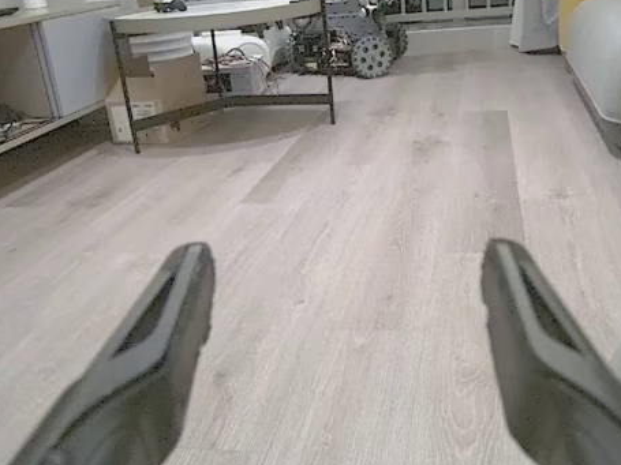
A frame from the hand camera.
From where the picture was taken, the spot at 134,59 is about 2.50 metres away.
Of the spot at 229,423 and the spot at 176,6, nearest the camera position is the spot at 229,423.
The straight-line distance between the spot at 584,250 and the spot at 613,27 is 0.88 metres.
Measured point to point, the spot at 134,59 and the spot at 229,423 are 1.82 metres apart.
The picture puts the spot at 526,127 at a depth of 2.19 metres.
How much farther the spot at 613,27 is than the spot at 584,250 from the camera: 0.53 metres.
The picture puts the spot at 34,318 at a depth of 1.40 metres.
